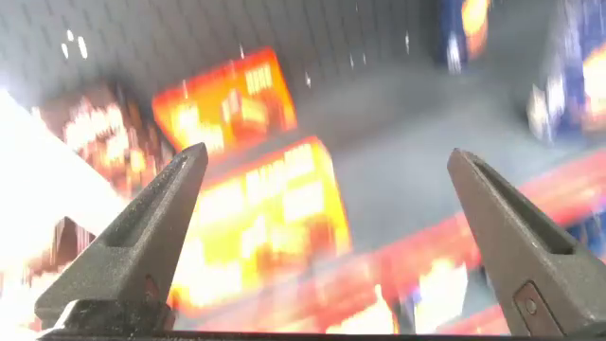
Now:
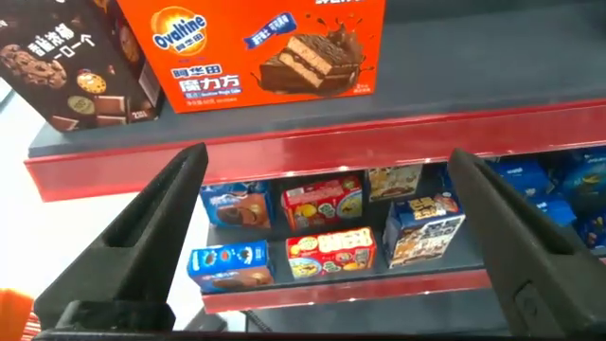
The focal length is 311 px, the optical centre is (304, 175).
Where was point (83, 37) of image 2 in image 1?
hidden
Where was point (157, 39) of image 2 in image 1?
hidden
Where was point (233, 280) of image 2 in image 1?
out of view
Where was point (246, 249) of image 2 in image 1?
out of view
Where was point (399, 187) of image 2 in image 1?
hidden
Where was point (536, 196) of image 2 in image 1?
hidden
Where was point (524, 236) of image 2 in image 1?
on the gripper
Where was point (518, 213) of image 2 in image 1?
on the gripper
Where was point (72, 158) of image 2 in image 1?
out of view
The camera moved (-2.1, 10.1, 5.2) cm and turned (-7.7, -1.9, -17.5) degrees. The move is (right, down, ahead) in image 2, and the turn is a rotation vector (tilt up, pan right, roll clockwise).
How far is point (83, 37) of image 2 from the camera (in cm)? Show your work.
Match in image 1: hidden, so can't triangulate
Depth: about 19.5 cm
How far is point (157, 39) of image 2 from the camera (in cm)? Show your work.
Match in image 1: hidden, so can't triangulate
Depth: about 20.4 cm
